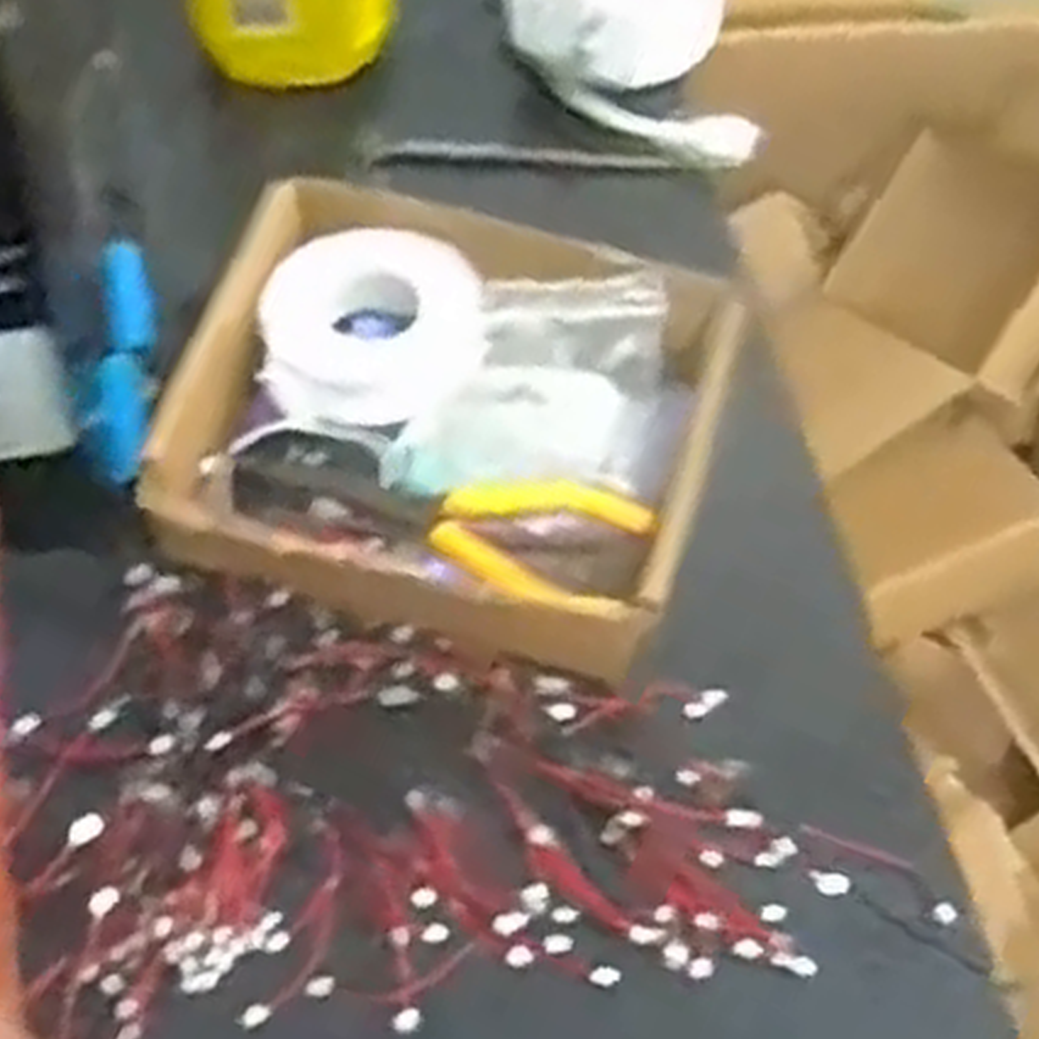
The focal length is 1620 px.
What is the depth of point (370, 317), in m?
0.551
